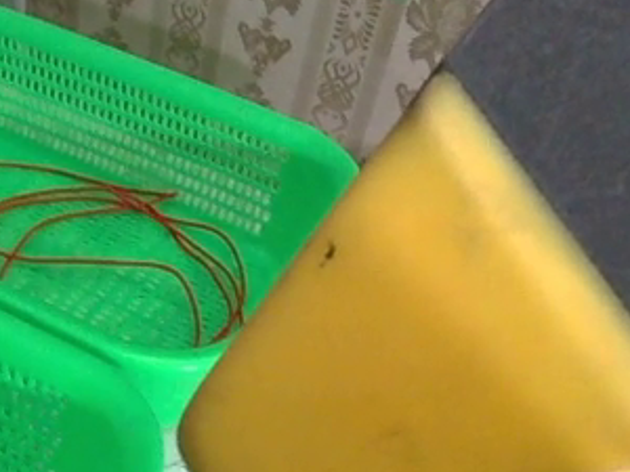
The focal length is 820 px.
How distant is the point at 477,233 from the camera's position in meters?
0.062

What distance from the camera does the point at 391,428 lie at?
0.064 metres

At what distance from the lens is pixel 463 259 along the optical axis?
0.202ft

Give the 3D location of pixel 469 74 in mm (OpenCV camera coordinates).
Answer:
(12, -12, 66)

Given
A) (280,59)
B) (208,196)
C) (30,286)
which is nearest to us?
(30,286)

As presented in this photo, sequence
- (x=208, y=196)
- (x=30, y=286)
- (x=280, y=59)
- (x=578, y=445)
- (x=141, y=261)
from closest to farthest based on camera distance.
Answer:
(x=578, y=445), (x=30, y=286), (x=141, y=261), (x=208, y=196), (x=280, y=59)

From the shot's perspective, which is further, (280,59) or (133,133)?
(280,59)

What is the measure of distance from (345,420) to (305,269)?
13mm

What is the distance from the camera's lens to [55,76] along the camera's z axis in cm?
62.1

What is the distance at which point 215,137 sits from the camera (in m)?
0.597

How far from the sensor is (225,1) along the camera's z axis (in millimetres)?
688

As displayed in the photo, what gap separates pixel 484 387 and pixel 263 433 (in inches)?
0.75

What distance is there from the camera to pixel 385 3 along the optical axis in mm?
640

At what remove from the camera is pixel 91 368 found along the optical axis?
0.363 m

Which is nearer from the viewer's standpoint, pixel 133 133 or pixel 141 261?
pixel 141 261

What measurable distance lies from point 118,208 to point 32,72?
0.408 ft

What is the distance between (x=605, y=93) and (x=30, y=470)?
382mm

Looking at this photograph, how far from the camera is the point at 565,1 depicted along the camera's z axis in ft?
0.235

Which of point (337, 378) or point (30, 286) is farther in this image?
point (30, 286)

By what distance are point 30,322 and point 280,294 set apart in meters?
0.340

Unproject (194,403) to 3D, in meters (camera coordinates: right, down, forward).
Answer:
(-0.011, 0.015, 0.071)

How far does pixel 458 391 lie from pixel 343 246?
14 millimetres

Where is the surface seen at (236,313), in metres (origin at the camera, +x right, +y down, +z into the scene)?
(-0.053, 0.053, 0.546)
